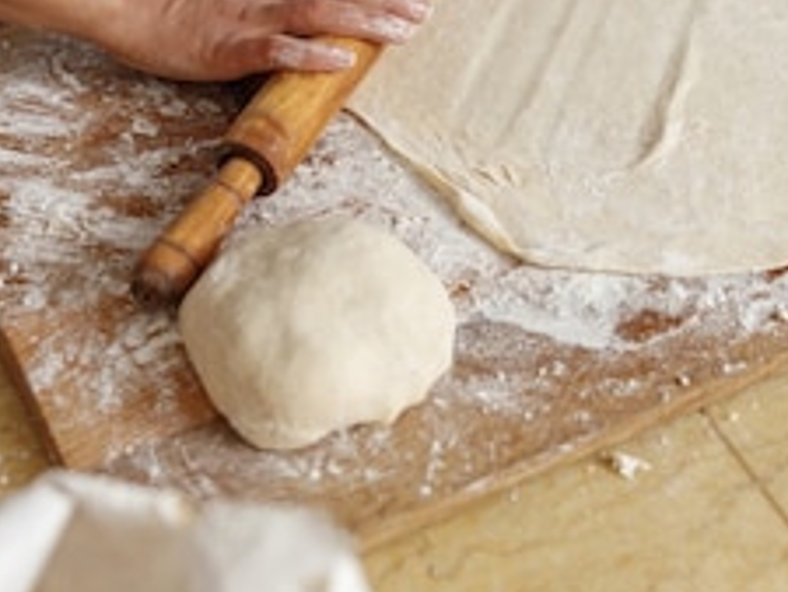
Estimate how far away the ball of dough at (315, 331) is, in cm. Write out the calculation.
Edges: (176, 327), (456, 327)
Real span ≈ 18.6 cm
Span in pixels = 456 - 176 = 280 px
Focal length ≈ 1690 px
Depth = focal length * real span / span in pixels = 1690 * 18.6 / 280 = 112.3 cm
